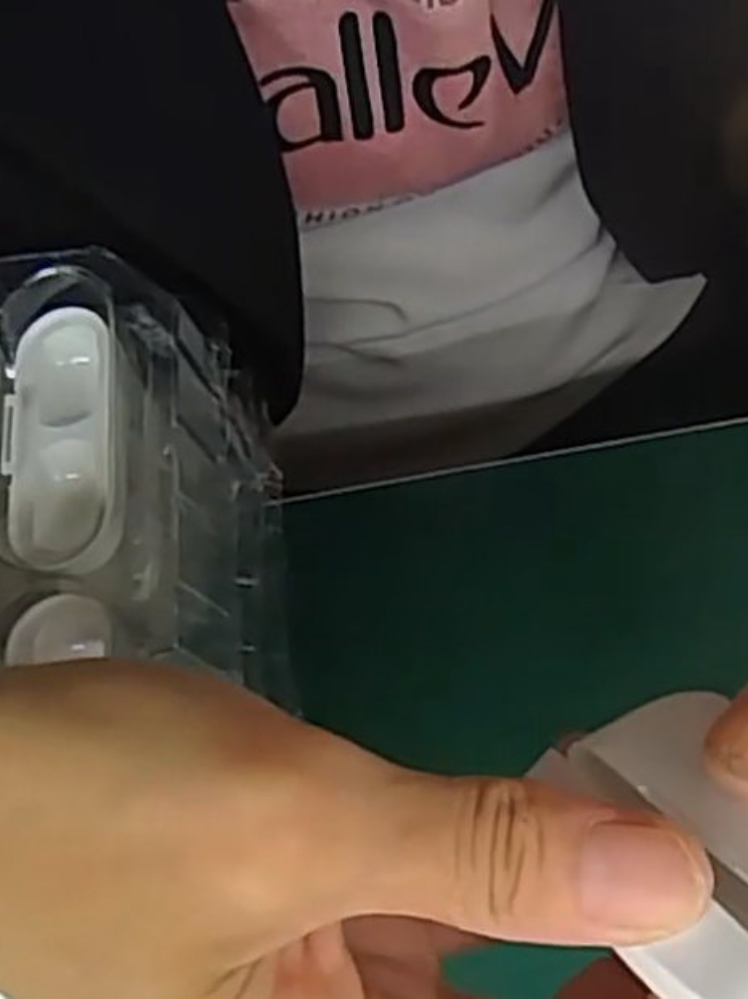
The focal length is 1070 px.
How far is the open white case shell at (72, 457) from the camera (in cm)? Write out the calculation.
Edges: (69, 306), (67, 574)
Actual size ≈ 6.3 cm
Size in pixels = √((69 − 67)² + (574 − 306)²) = 268 px
Depth = focal length × actual size / size in pixels = 1070 × 6.3 / 268 = 25.2 cm
